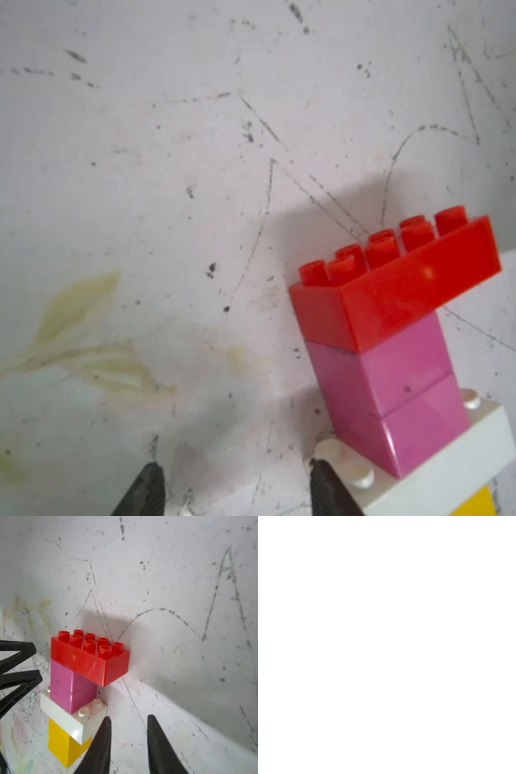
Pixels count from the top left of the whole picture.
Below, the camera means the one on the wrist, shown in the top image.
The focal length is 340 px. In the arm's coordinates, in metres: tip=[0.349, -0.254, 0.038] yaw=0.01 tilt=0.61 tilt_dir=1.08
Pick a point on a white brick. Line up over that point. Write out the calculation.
White brick: pixel (444, 468)
Where the gripper would land: (219, 453)
Gap right in the picture ≈ 0.065 m
Gap up in the picture ≈ -0.002 m
Picture right, in the arm's axes = (cos(yaw), sin(yaw)) = (cos(0.01), sin(0.01)) = (1.000, 0.010)
Picture up, in the arm's axes = (-sin(yaw), cos(yaw)) = (-0.010, 1.000)
Move = gap right × picture right + gap up × picture up = 0.065 × (1.000, 0.010) + (-0.002) × (-0.010, 1.000) = (0.065, -0.001) m
New position = tip + move = (0.349, -0.254) + (0.065, -0.001) = (0.414, -0.255) m
Length of the move = √(0.065² + (-0.001)²) = 0.065 m
Lined up before the move (within 0.02 m)? 0.065 ≥ 0.02, so no
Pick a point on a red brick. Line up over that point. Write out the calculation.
Red brick: pixel (398, 290)
Where the gripper would land: (219, 453)
Gap right in the picture ≈ 0.047 m
Gap up in the picture ≈ 0.051 m
Picture right, in the arm's axes = (cos(yaw), sin(yaw)) = (cos(0.01), sin(0.01)) = (1.000, 0.010)
Picture up, in the arm's axes = (-sin(yaw), cos(yaw)) = (-0.010, 1.000)
Move = gap right × picture right + gap up × picture up = 0.047 × (1.000, 0.010) + 0.051 × (-0.010, 1.000) = (0.046, 0.051) m
New position = tip + move = (0.349, -0.254) + (0.046, 0.051) = (0.395, -0.203) m
Length of the move = √(0.046² + 0.051²) = 0.069 m
Lined up before the move (within 0.02 m)? 0.069 ≥ 0.02, so no
